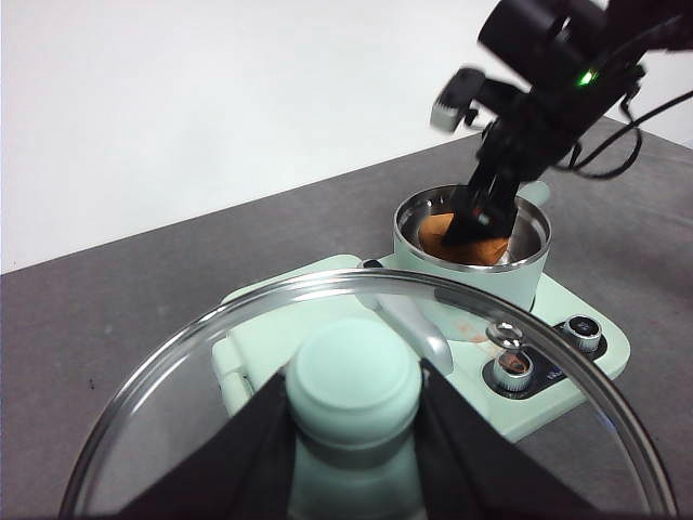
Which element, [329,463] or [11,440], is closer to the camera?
[329,463]

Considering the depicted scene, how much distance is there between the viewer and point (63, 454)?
464 millimetres

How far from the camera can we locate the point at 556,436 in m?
0.46

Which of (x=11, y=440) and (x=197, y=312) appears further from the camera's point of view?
(x=197, y=312)

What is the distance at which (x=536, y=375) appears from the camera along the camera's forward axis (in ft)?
1.42

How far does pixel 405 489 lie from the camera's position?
0.10m

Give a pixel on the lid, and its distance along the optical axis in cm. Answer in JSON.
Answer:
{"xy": [195, 379], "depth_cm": 16.7}

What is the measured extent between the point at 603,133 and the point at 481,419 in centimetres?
105.4

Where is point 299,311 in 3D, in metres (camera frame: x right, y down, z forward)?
(-0.021, 0.020, 0.190)

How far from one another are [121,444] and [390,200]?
27.39 inches

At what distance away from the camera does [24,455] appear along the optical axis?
1.524ft

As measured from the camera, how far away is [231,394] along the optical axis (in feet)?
0.56

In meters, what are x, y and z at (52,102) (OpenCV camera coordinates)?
(-0.378, -0.198, 0.617)

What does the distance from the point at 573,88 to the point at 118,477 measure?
14.13 inches

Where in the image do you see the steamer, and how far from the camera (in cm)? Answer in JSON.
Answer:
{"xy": [509, 284], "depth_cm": 45.3}

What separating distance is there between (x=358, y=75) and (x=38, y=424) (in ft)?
2.15

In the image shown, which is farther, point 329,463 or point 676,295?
point 676,295

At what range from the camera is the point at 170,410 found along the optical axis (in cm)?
15.9

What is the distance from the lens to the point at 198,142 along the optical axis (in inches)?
29.04
